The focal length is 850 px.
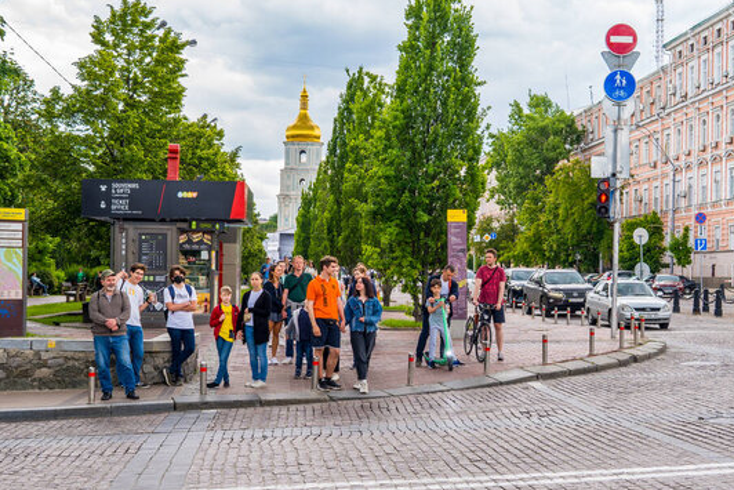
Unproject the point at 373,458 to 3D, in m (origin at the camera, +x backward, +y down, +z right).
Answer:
(-7.68, 1.93, 0.06)

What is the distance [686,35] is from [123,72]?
50.1 meters

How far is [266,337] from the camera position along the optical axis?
12402 mm

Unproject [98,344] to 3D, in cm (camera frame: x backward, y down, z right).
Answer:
(-1137, 132, -357)

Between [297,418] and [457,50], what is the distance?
658 inches

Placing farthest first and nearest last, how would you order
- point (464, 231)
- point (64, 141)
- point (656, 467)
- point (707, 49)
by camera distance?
point (707, 49) > point (64, 141) > point (464, 231) > point (656, 467)

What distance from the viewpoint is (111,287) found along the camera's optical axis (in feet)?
37.4

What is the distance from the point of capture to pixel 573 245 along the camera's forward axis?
64.4 m

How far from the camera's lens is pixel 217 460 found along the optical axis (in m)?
7.69

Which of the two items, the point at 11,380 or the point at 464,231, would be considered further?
the point at 464,231

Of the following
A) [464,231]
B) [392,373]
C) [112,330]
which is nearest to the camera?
[112,330]

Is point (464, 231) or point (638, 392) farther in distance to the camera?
point (464, 231)

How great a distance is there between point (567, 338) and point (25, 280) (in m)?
11.8

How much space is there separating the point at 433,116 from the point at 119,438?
16803 millimetres

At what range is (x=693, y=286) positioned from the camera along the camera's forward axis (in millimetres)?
53822

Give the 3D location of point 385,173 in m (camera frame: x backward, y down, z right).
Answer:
(-23.29, -1.96, 0.51)

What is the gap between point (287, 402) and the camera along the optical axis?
11246 millimetres

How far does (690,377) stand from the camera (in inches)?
520

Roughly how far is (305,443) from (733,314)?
89.4 feet

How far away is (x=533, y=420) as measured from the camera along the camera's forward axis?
32.2 ft

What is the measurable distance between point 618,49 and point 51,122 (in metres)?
18.6

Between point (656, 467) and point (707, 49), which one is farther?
point (707, 49)

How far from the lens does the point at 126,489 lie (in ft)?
21.7
